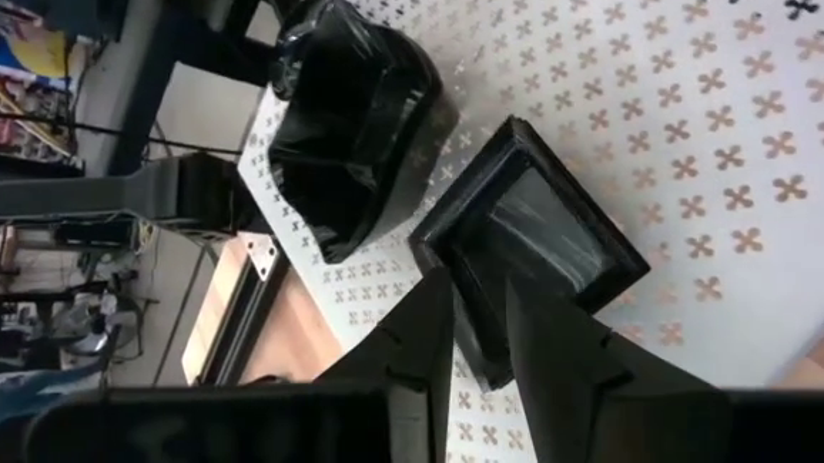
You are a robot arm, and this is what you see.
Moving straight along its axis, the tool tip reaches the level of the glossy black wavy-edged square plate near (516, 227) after 1.8in.
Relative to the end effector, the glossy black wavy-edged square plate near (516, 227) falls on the right.
